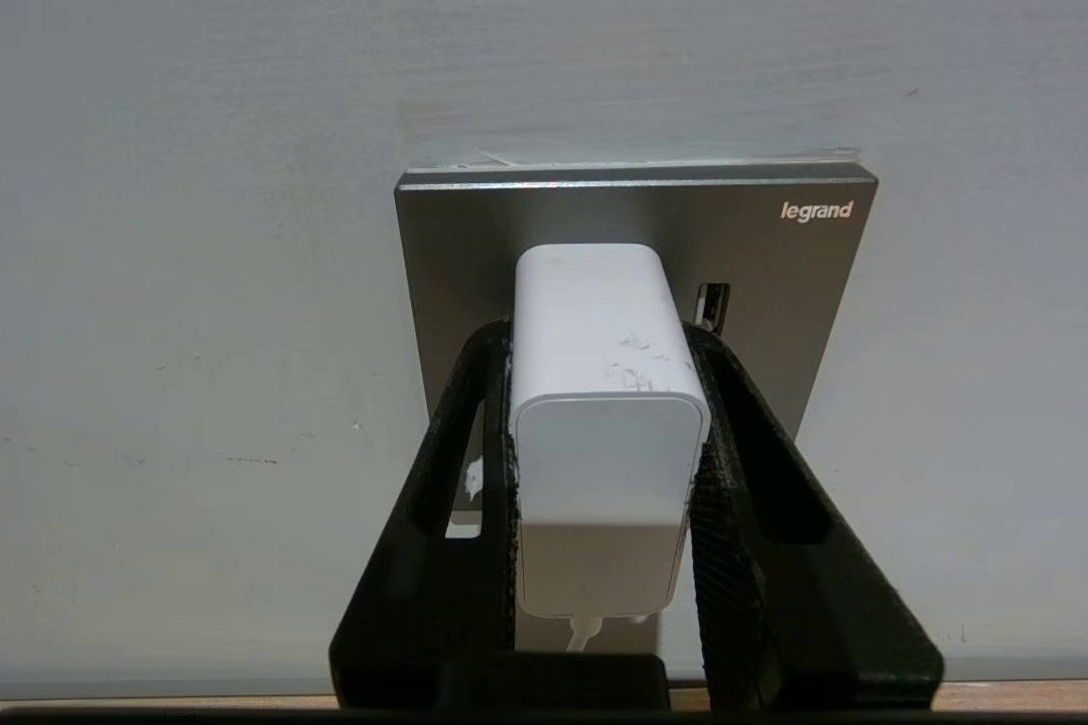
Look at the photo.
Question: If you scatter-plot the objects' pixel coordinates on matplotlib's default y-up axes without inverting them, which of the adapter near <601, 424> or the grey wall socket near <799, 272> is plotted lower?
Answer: the grey wall socket

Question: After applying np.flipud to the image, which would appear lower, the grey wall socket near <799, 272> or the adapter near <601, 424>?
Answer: the grey wall socket

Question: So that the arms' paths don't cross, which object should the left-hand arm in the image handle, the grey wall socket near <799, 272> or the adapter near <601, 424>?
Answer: the adapter

